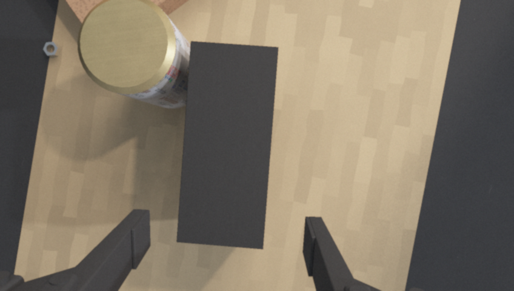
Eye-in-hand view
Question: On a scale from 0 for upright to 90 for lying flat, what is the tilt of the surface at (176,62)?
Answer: Roughly 0°.

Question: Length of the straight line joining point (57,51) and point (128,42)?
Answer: Roughly 16.8 centimetres.

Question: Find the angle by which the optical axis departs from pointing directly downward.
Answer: Roughly 2°.

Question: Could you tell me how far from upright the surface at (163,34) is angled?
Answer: Roughly 90°.

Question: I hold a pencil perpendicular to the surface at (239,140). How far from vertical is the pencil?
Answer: Roughly 0°.

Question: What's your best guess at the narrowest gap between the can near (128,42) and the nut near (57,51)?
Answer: Roughly 8.3 centimetres.

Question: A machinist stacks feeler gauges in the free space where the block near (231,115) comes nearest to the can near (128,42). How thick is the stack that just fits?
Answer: Roughly 0.9 centimetres.

